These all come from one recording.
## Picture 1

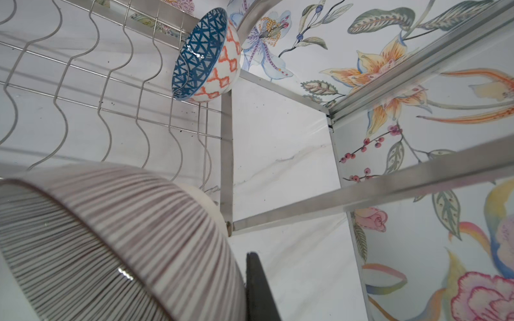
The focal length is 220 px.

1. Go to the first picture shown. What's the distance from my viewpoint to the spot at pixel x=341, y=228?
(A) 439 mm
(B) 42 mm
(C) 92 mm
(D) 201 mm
A
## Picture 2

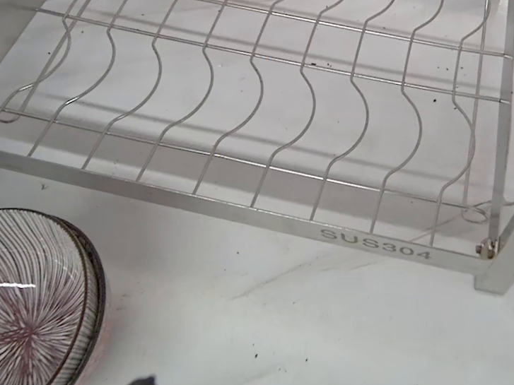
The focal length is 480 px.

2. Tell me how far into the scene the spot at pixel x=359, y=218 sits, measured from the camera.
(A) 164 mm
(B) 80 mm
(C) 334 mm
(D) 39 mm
C
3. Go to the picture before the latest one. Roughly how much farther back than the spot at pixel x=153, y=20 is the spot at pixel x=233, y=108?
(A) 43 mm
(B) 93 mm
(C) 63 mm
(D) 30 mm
B
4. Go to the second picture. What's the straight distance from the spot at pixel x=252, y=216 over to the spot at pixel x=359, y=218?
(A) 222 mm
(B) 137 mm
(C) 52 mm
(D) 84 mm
D
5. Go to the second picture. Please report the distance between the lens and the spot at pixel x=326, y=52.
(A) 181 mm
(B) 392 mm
B
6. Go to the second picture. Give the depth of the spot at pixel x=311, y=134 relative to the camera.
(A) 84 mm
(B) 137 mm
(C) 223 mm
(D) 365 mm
D
